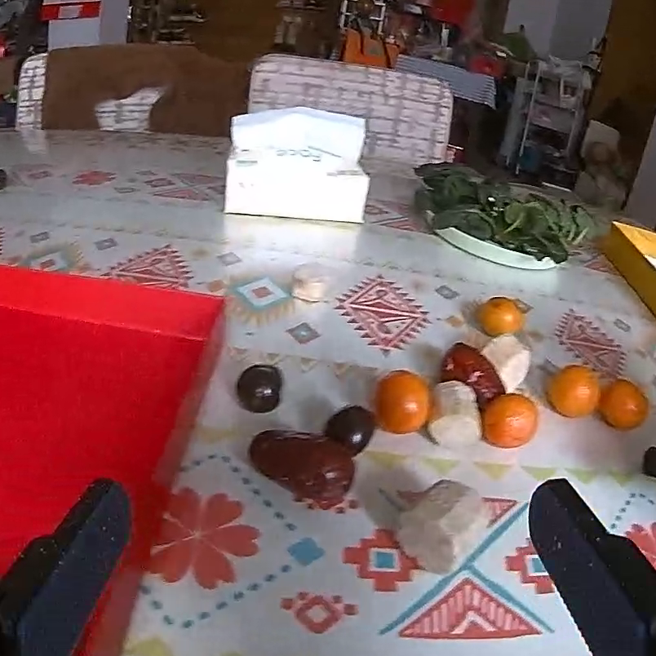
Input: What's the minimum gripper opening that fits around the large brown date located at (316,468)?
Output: Something like 1.1 inches.
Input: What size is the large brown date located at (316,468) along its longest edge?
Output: It's about 1.9 inches long.
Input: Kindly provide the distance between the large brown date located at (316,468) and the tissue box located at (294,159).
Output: Looks like 13.0 inches.
